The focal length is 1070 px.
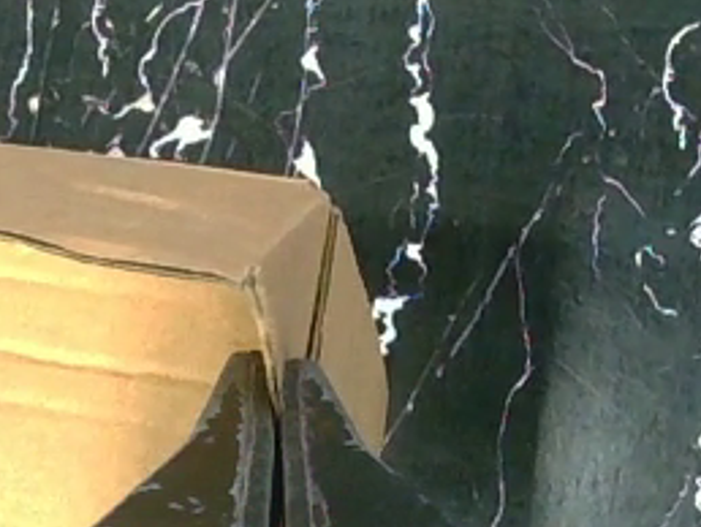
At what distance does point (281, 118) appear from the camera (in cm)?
35.1

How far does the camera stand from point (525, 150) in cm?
34.2

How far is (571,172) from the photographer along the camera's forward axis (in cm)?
34.0

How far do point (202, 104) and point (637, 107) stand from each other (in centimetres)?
14.0

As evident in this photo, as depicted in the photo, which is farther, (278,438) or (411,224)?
(411,224)

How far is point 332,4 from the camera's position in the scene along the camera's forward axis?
35.2cm

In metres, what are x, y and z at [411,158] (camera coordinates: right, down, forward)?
(0.019, -0.034, 0.345)

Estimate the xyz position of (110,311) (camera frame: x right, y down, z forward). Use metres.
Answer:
(-0.034, 0.007, 0.147)

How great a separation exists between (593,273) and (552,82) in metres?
0.062

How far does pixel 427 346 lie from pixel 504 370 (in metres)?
0.025

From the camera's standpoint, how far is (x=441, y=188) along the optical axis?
34.3 cm

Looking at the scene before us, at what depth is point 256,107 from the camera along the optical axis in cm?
35.2

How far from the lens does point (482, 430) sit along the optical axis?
336 mm

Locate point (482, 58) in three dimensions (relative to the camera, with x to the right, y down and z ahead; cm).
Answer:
(4.2, -6.6, 34.6)

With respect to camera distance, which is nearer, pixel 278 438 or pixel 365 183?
pixel 278 438

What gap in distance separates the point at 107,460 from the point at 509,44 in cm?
23.2

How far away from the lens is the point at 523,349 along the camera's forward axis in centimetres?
33.7

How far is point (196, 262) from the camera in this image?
0.138 m

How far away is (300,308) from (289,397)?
0.080 feet
